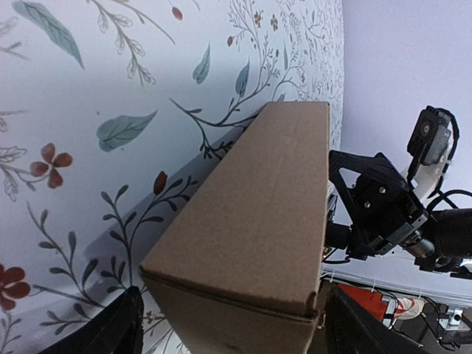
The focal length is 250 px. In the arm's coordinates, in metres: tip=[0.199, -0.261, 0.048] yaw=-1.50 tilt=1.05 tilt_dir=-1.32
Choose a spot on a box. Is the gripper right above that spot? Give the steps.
Box: at (230, 273)
Spot straight below the gripper: (150, 264)
Gap right in the picture ≈ -0.013 m (measured parallel to the ground, though from here the point appears right of the landing spot)
Gap up in the picture ≈ 0.028 m (measured parallel to the ground, though from here the point appears below the landing spot)
Picture right, in the arm's axes = (cos(yaw), sin(yaw)) = (cos(-1.50), sin(-1.50)) = (0.071, -0.997)
Picture up, in the arm's axes = (-sin(yaw), cos(yaw)) = (0.997, 0.071)
Move = gap right × picture right + gap up × picture up = -0.013 × (0.071, -0.997) + 0.028 × (0.997, 0.071) = (0.027, 0.015) m
Goal = tip + move = (0.199, -0.261) + (0.027, 0.015) = (0.226, -0.246) m
Distance to move = √(0.027² + 0.015²) = 0.031 m
Lined up (within 0.02 m)? 0.031 ≥ 0.02, so no
